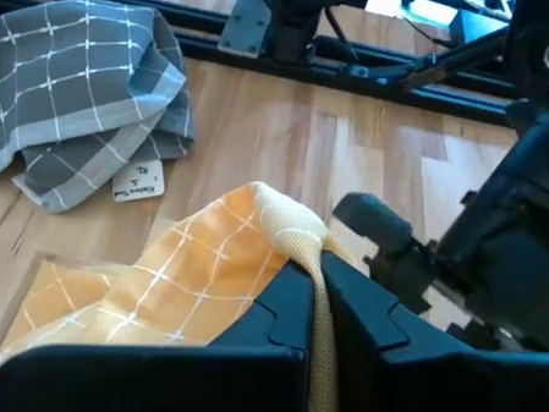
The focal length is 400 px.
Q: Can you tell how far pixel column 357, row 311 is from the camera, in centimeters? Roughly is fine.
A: 7 cm
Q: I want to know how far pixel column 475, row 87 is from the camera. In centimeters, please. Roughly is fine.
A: 53 cm
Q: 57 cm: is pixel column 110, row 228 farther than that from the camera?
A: No
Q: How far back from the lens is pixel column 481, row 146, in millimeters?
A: 483 mm
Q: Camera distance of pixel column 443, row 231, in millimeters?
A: 409 mm
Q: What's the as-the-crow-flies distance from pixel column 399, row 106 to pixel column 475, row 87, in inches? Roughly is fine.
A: 5 in
